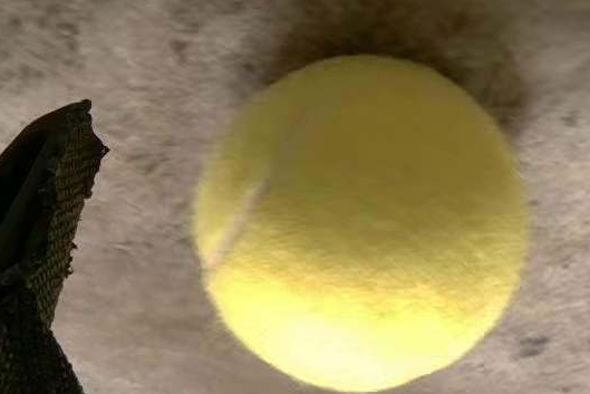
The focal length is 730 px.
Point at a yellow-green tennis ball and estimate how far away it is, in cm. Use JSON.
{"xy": [363, 213], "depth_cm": 12.2}
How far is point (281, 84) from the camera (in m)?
0.14
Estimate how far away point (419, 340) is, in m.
0.13
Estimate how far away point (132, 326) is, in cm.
30.3
